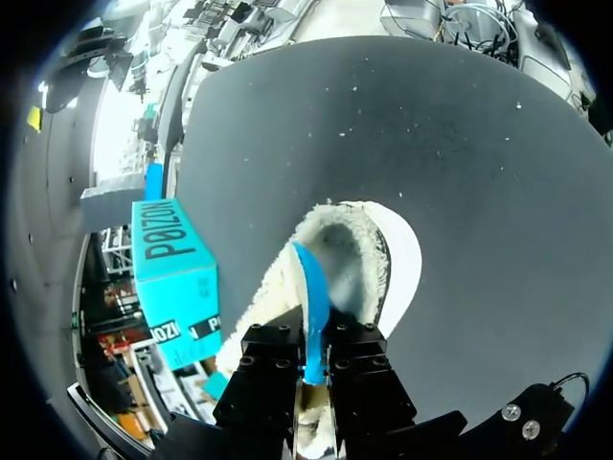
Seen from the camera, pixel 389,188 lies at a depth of 5 inches.
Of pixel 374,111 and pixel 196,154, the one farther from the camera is pixel 196,154.
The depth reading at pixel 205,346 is 15 inches.
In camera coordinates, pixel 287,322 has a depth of 4 inches.
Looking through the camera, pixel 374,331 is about 3 inches away.
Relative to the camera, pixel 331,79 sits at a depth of 5 inches.
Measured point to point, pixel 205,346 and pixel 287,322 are 17 inches apart.
